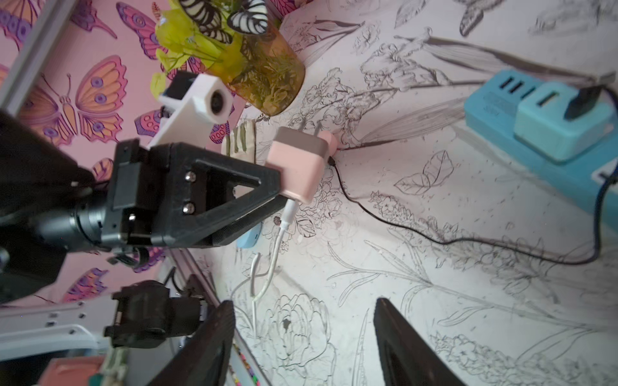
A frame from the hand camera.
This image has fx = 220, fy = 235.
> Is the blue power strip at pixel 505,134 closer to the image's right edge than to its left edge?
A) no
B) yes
B
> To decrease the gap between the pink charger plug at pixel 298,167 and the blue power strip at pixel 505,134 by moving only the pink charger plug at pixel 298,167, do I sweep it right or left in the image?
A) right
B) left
A
